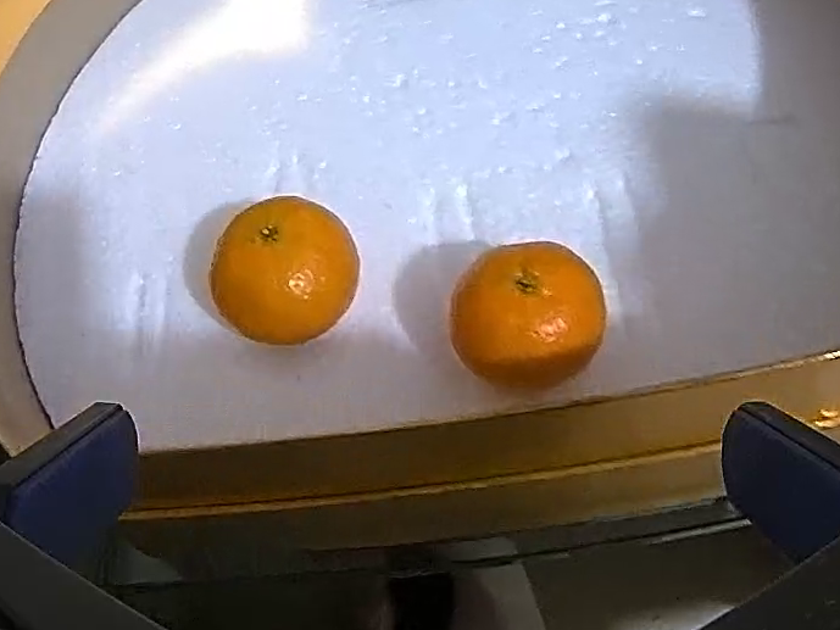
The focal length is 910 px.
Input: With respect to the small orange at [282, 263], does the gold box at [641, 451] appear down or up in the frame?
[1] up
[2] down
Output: 2
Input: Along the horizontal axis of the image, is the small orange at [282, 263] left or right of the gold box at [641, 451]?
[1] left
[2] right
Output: 1
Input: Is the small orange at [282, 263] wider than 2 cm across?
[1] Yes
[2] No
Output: 1
